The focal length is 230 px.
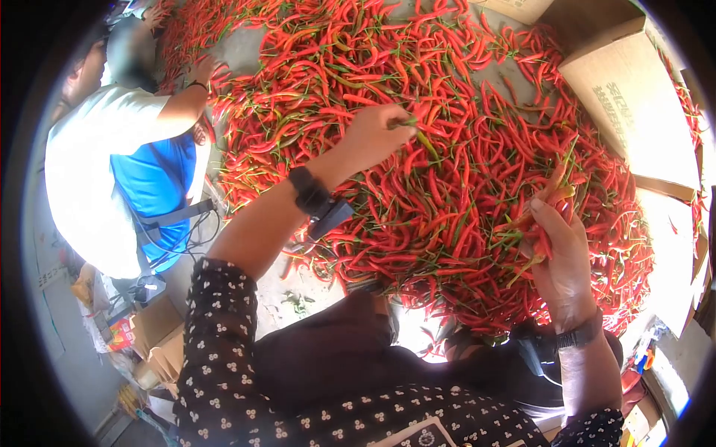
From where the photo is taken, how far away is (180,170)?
399 millimetres

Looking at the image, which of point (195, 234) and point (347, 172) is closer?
point (347, 172)

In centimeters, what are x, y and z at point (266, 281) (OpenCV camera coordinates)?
(-30.5, 12.3, 56.6)

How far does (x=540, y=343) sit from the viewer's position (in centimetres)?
17.0

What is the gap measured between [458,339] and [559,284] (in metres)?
0.409

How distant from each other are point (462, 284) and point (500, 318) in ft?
0.387

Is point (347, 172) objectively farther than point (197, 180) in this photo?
No

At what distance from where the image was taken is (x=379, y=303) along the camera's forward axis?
0.452 m

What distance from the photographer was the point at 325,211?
0.282m

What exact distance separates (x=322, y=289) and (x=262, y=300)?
0.211 m

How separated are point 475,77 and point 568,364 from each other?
0.502m

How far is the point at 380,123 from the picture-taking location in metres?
0.257

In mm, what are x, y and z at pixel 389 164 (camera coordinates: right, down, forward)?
(20, -130, 402)

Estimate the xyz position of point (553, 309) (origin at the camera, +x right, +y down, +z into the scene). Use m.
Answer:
(0.173, 0.072, 0.169)

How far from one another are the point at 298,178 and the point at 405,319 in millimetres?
428

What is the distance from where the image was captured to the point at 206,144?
1.514ft

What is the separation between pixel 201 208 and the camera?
0.439 meters

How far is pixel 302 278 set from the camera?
54.1 centimetres

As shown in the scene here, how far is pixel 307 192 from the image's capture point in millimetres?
245

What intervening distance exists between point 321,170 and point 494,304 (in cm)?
39.7
